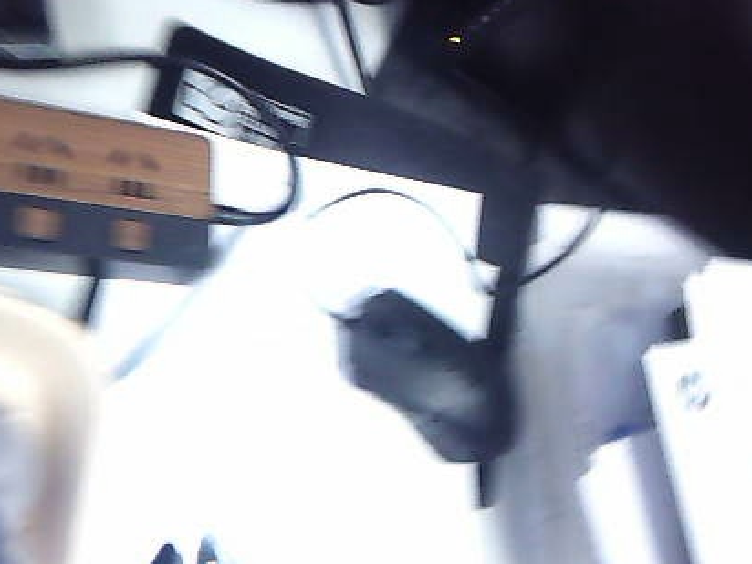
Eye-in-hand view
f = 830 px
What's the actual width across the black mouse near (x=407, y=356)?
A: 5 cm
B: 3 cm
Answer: A
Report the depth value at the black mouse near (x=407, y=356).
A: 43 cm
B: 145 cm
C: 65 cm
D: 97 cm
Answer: A
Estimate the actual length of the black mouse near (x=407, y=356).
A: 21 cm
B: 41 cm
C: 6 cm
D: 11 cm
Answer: D
